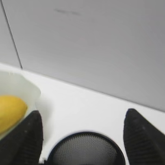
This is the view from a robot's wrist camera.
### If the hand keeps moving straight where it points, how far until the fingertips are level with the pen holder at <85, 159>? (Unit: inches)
Something like 2.8 inches.

